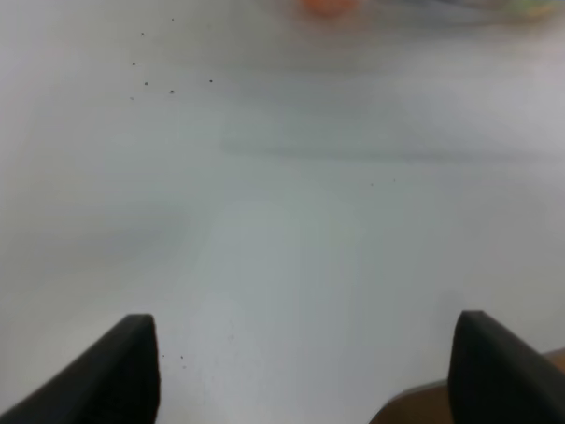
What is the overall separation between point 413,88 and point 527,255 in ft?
0.498

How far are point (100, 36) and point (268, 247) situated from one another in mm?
218

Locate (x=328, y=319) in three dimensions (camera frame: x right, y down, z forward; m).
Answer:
(0.031, 0.072, 0.381)

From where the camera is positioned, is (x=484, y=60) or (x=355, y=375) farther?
(x=484, y=60)

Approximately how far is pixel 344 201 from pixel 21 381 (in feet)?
0.811

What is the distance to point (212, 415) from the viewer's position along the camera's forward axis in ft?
1.148

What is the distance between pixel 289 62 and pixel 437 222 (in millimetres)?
170

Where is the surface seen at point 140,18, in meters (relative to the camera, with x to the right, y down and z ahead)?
(-0.114, -0.156, 0.460)

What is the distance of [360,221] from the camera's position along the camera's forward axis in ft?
1.357

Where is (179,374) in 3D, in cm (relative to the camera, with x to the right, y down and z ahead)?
(-6.6, 10.4, 36.5)

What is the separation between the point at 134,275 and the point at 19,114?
158mm

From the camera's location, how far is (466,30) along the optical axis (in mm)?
462

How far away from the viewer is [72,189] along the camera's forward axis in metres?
0.418

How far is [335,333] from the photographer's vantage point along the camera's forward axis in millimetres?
376

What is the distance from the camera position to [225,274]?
399 mm

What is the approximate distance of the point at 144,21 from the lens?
45.9 cm

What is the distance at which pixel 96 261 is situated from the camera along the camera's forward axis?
402 mm

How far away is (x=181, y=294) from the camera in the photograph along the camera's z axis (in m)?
0.393

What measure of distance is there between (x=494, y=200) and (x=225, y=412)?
0.242 m
